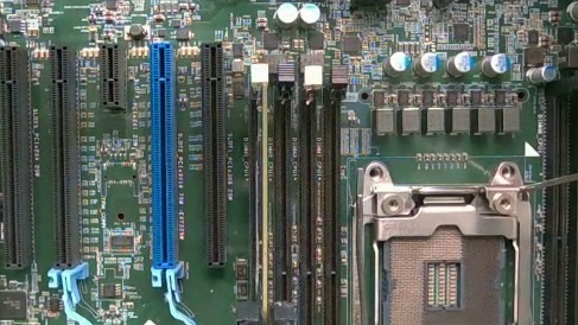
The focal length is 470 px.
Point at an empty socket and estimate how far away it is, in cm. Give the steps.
Position in the image: (448, 279)
Endpoints: (373, 275), (530, 277)
Size in the image = √((530 − 373)² + (277 − 275)²) = 157 px
Real size ≈ 6.9 cm
Distance from the camera = focal length × real size ÷ size in the image = 470 × 6.9 ÷ 157 = 20.7 cm
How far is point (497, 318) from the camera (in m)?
0.199
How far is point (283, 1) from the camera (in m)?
0.197
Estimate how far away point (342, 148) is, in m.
0.199
